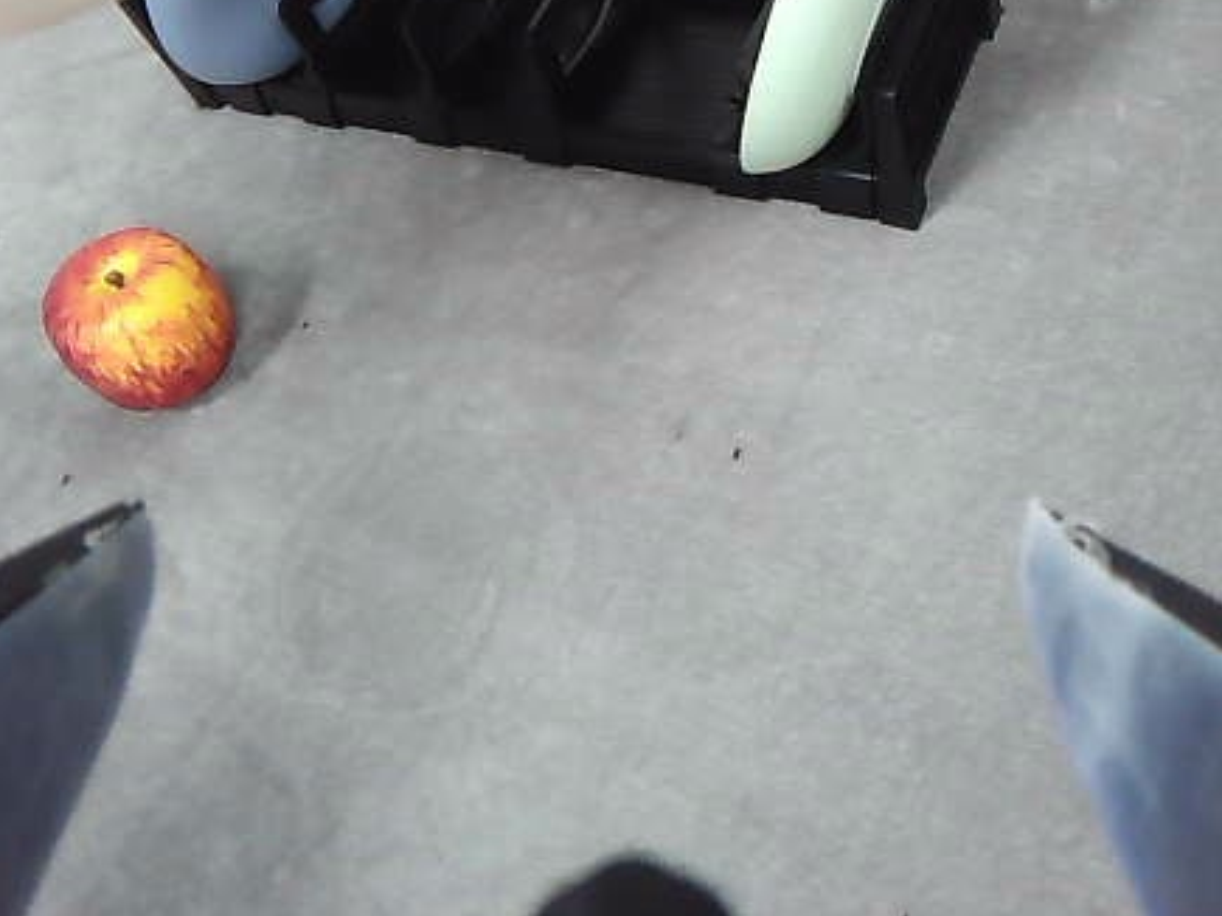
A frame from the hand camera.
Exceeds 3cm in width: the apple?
yes

